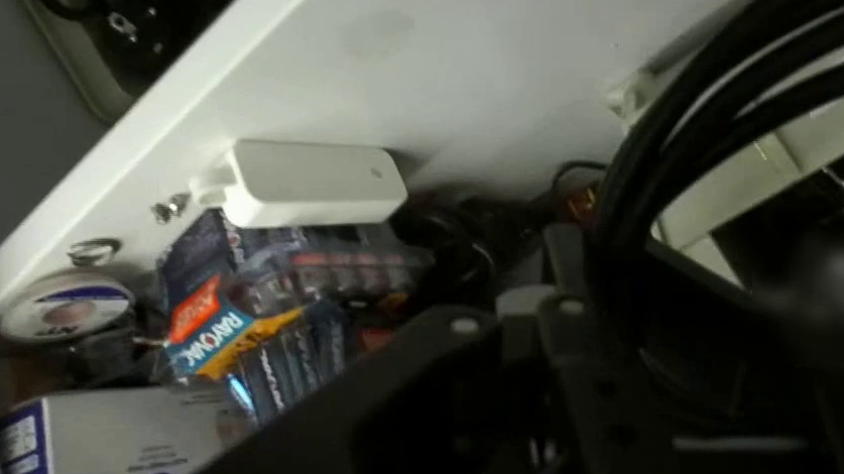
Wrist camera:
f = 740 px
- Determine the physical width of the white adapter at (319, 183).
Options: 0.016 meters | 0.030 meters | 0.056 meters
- 0.030 meters
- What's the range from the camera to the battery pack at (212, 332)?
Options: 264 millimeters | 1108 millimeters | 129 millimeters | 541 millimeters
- 264 millimeters
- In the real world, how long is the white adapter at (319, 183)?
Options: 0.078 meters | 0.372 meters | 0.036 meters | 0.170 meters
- 0.078 meters
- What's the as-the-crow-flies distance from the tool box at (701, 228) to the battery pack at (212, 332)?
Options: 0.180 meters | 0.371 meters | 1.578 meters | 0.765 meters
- 0.180 meters
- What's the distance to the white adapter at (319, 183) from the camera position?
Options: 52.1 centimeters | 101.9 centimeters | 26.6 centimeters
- 26.6 centimeters
